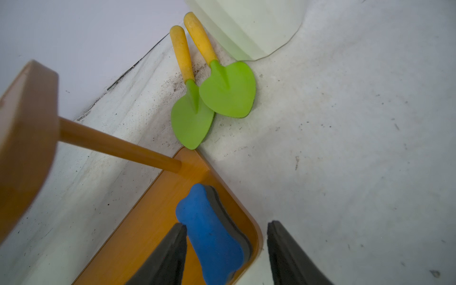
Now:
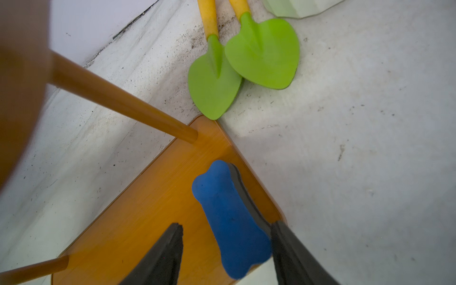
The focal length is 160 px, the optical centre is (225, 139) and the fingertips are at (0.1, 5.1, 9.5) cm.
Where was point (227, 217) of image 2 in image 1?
[205, 233]
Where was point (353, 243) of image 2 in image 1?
[315, 240]
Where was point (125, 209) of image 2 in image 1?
[118, 246]
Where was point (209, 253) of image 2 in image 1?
[193, 277]
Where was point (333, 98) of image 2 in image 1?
[286, 119]
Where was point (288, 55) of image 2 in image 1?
[247, 89]
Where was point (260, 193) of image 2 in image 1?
[235, 208]
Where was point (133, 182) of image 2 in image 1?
[126, 217]
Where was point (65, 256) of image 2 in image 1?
out of view
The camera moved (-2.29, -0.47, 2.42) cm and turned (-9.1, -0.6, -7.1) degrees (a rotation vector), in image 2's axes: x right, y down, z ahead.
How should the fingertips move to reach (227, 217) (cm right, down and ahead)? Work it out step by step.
Match in image 1: (205, 233)
Lens distortion: small
Corrected for the turn = (205, 233) rotated by (9.1, 0.6, 7.1) degrees = (199, 199)
Disparity in x = 199 - 227 = -28 px
Pixels from centre = 199 - 225 = -26 px
Depth = (focal length * move right - pixels from centre * move ahead) / disparity = (160 * (-2.29) - (-26) * 2.42) / (-28) = (-366.4 - (-62.92)) / (-28) = -303.48 / (-28) = 10.8 cm
Right of the camera ≈ 0.1 cm
Down from the camera ≈ 4.9 cm
Offset = (right, down, depth) - fingertips = (0.1, 4.9, 10.8) - (0.1, 5.1, 9.5) = (0.0, -0.2, 1.3) cm
Between the fingers? maybe
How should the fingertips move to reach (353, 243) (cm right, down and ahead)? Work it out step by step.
Match in image 1: (315, 240)
Lens distortion: small
Corrected for the turn = (315, 240) rotated by (9.1, 0.6, 7.1) degrees = (299, 217)
Disparity in x = 299 - 353 = -54 px
Pixels from centre = 299 - 225 = 74 px
Depth = (focal length * move right - pixels from centre * move ahead) / disparity = (160 * (-2.29) - 74 * 2.42) / (-54) = (-366.4 - 179.08) / (-54) = -545.48 / (-54) = 10.1 cm
Right of the camera ≈ 8.1 cm
Down from the camera ≈ 6.1 cm
Offset = (right, down, depth) - fingertips = (8.1, 6.1, 10.1) - (0.1, 5.1, 9.5) = (8.0, 1.0, 0.6) cm
Between the fingers? no
